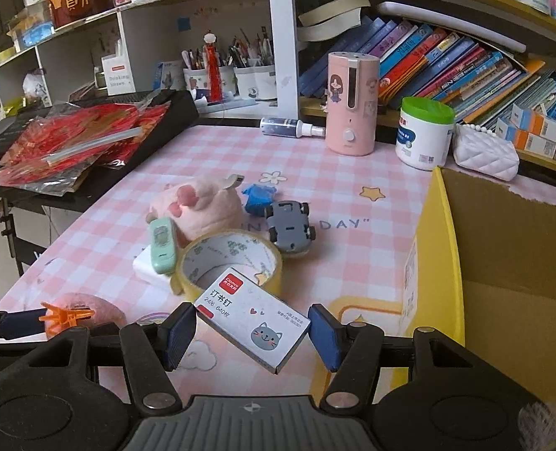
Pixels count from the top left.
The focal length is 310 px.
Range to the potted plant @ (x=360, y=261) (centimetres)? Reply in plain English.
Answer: This image doesn't seem to have a potted plant in it.
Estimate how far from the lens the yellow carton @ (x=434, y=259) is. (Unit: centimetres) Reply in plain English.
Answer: The distance from the camera to the yellow carton @ (x=434, y=259) is 19 cm.
